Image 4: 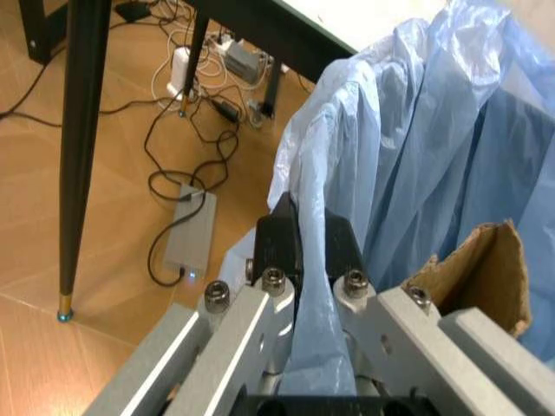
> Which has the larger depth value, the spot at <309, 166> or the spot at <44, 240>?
The spot at <44, 240>
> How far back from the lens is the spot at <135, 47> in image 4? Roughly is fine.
52 inches
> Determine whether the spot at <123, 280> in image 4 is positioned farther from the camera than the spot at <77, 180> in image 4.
Yes
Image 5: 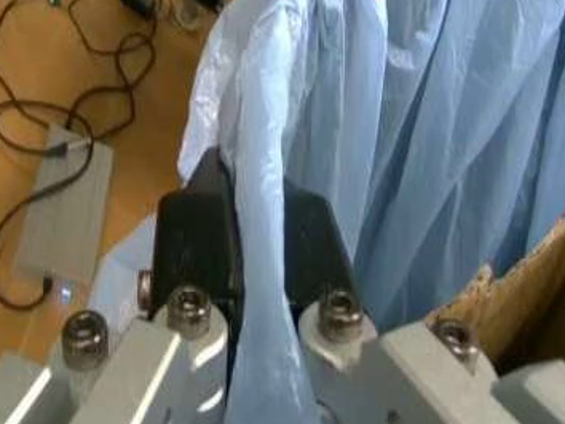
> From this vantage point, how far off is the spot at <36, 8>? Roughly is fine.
43 inches
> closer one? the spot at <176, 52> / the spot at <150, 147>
The spot at <150, 147>
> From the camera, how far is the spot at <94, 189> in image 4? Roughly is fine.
36 inches
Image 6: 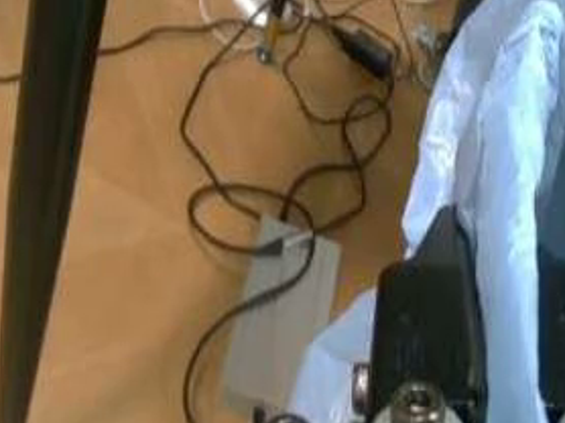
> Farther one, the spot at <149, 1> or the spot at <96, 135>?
The spot at <149, 1>
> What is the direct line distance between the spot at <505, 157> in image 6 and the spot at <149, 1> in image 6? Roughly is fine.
50 inches
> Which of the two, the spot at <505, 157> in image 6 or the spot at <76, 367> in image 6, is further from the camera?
The spot at <76, 367> in image 6
